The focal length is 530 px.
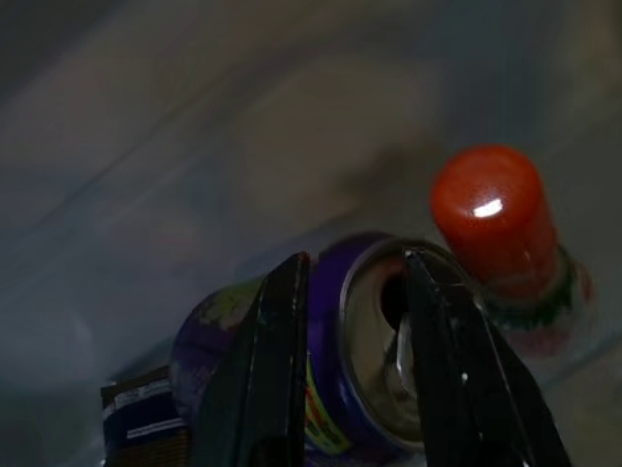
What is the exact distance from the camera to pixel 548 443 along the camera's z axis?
6.8cm

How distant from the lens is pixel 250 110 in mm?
213

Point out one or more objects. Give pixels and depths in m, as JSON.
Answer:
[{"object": "purple can", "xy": [328, 319], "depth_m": 0.118}]

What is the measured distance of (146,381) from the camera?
0.291 m

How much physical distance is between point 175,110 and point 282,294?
136mm

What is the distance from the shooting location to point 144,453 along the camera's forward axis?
0.266 m

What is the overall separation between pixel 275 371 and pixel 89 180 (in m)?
0.175

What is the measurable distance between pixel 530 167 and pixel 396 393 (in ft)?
0.209

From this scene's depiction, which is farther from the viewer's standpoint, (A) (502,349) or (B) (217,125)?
(B) (217,125)

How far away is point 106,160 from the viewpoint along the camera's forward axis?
216mm

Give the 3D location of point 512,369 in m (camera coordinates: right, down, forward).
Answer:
(0.030, 0.020, 0.078)

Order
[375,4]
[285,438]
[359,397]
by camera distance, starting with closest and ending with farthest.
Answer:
[285,438]
[359,397]
[375,4]

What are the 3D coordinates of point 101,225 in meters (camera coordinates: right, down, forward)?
(-0.096, -0.004, 0.244)

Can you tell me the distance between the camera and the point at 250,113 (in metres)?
0.214

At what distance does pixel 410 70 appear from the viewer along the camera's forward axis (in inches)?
8.39

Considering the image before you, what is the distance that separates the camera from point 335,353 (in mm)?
116

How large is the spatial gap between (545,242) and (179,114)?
14.1 centimetres

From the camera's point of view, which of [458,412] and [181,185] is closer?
[458,412]
